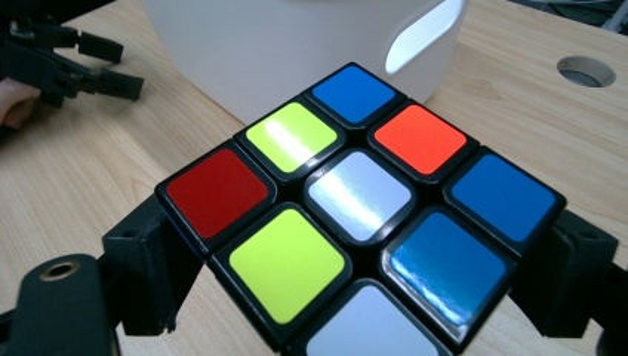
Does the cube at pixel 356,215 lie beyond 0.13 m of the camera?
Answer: Nope.
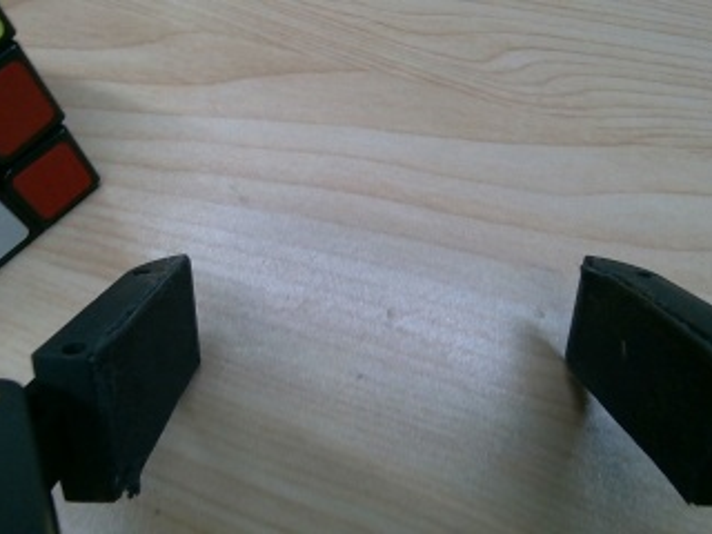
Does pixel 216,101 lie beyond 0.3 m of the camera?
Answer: Nope.
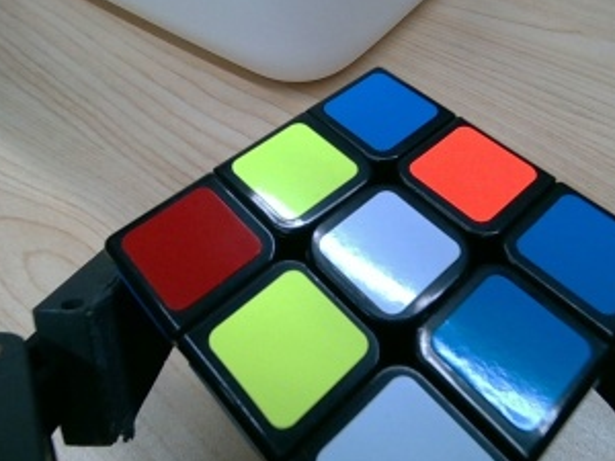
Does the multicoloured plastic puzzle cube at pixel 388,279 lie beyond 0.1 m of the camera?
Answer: Nope.
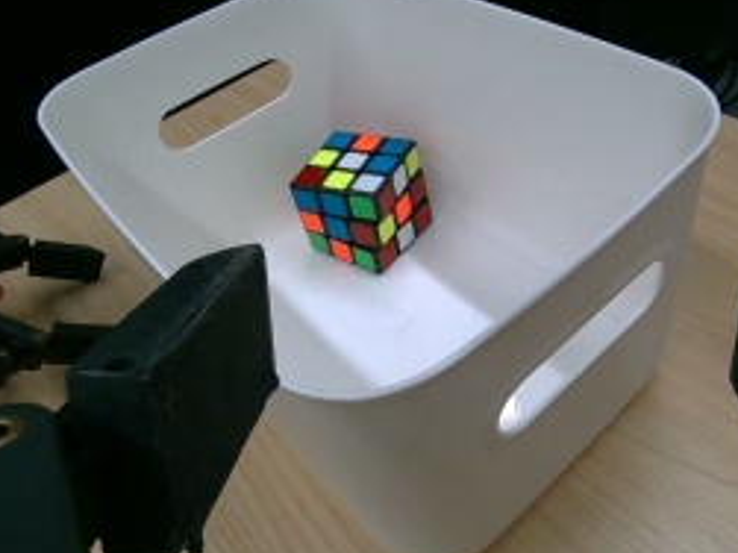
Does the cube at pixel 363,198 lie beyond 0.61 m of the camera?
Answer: Nope.
